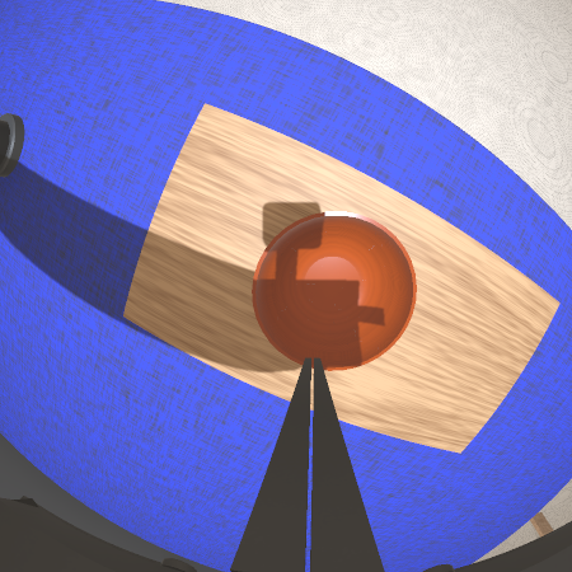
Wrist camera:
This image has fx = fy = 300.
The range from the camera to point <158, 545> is 44 centimetres.
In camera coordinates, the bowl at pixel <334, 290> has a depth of 27 centimetres.
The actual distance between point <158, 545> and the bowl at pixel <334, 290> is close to 68 centimetres.
